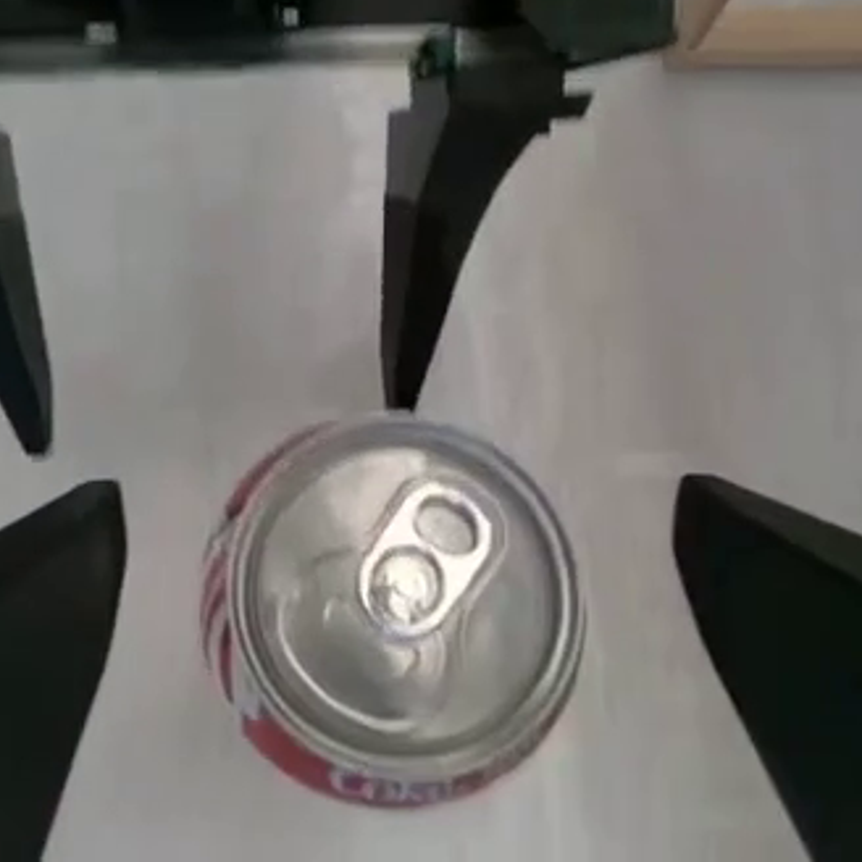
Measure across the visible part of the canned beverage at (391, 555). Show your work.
True size ≈ 5.6 cm
Edges: (391, 416), (391, 805)
Size in the image = 805 − 416 = 389 px
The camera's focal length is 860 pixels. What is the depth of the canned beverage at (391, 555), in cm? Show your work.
Depth = focal length × true size / size in the image = 860 × 5.6 / 389 = 12.4 cm
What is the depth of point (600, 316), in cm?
27.6
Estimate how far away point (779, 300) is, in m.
0.281
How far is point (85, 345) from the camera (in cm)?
26.5
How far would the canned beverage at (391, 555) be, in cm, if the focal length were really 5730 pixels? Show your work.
Depth = focal length × true size / size in the image = 5730 × 5.6 / 389 = 82.5 cm
